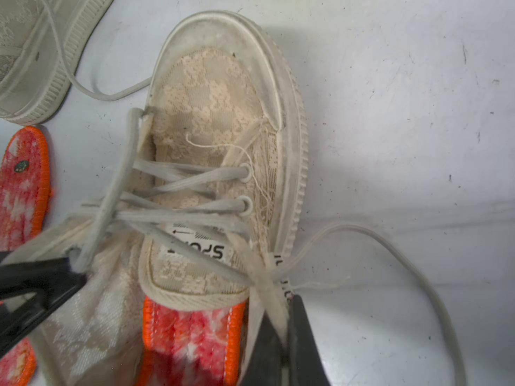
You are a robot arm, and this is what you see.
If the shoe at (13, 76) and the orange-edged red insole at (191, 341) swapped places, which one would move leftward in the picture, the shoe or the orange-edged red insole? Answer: the orange-edged red insole
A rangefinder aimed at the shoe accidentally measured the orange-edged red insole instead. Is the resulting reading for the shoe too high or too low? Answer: too low
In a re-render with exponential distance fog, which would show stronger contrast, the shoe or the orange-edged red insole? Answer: the orange-edged red insole
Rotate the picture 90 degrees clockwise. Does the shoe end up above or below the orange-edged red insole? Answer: above
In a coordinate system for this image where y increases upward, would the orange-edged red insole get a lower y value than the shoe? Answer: yes
